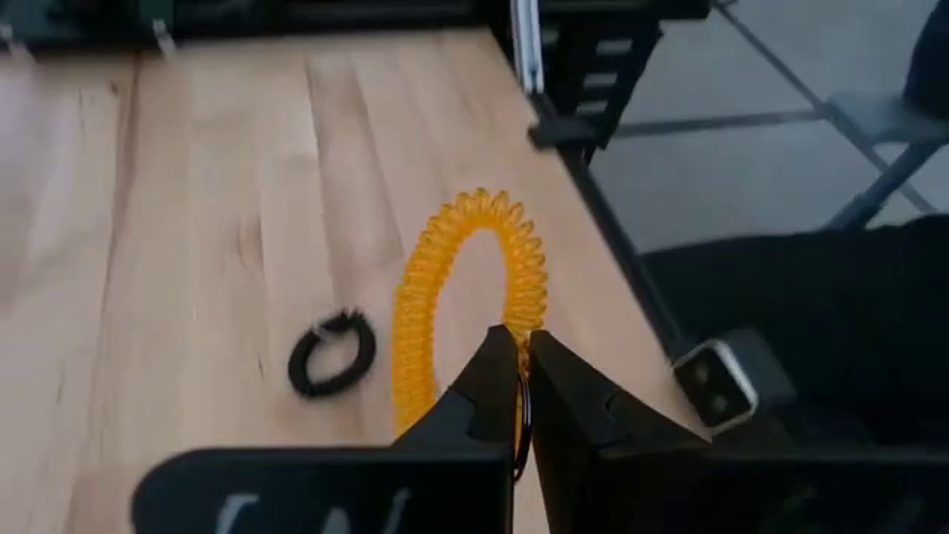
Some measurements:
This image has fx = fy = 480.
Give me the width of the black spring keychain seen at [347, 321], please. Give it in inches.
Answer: 2 in
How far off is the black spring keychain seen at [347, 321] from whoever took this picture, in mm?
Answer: 294 mm
